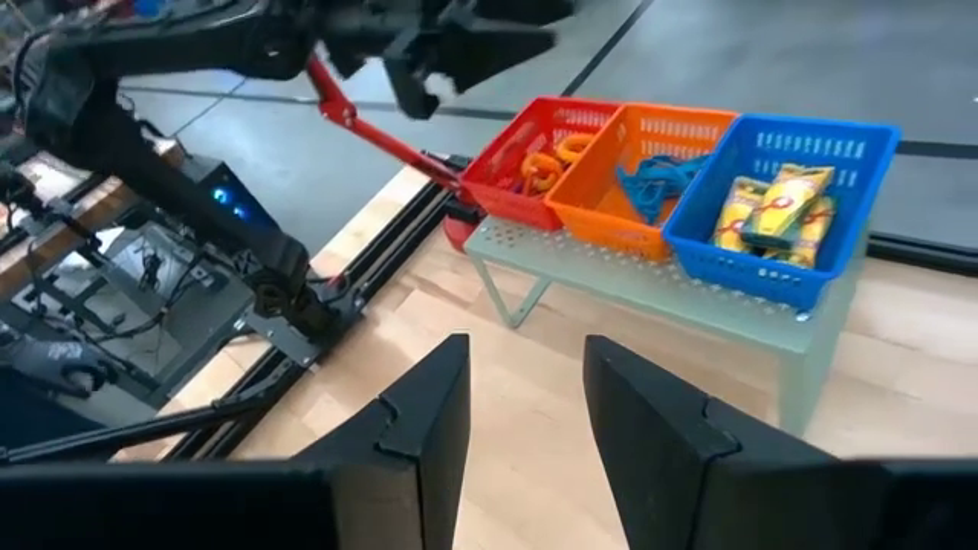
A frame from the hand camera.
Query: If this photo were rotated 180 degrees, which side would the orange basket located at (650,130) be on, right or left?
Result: left
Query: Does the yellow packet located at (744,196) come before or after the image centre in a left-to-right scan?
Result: after
